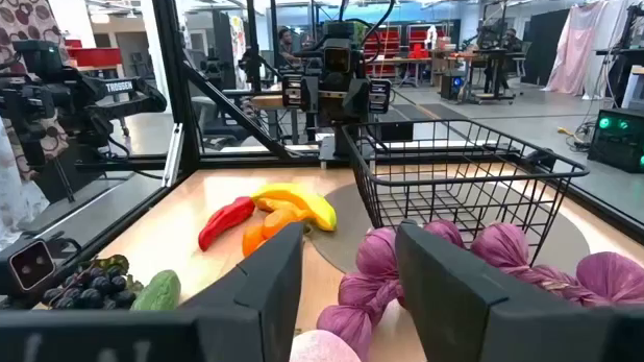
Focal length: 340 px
Prompt: Estimate the extra distance from the camera to the spot at (223, 33) compared with the spot at (390, 243). (in m) Roughly is fine. Format: JSON
Response: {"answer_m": 2.9}

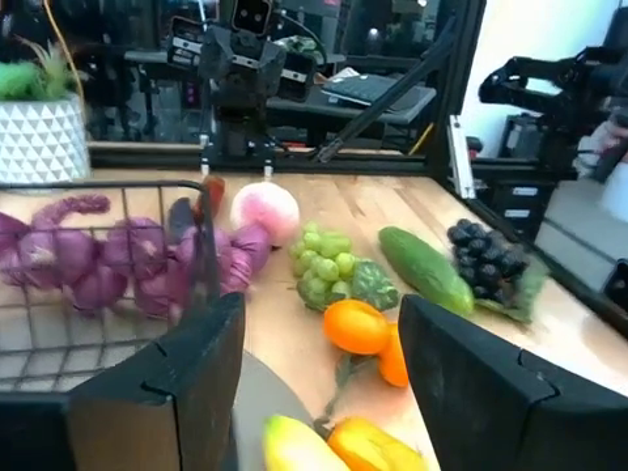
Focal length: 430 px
Prompt: Estimate the extra distance from the camera to the spot at (482, 182) compared with the spot at (266, 293). (in m) Roughly is fine. Format: JSON
Response: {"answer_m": 0.4}

